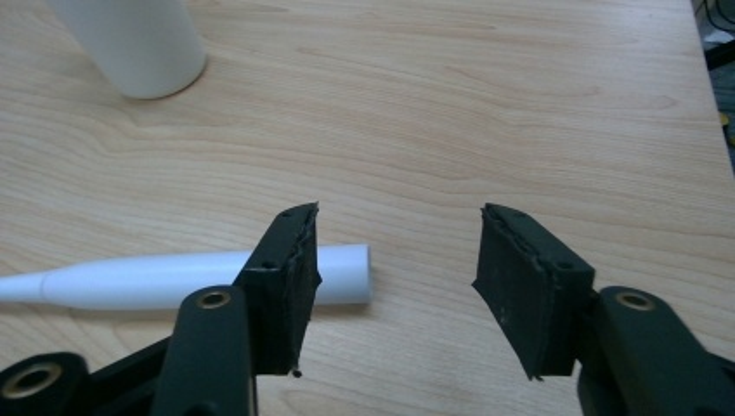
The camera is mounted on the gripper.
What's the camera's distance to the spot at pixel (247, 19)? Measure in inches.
Roughly 12.8 inches
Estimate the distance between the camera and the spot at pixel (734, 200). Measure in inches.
Roughly 7.3 inches
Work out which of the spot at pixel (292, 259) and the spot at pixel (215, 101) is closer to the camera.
The spot at pixel (292, 259)
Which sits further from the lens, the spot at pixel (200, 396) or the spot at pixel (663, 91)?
The spot at pixel (663, 91)
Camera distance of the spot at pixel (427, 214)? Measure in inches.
Roughly 7.7 inches
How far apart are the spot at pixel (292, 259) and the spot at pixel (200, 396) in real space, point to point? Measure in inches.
Roughly 1.3 inches
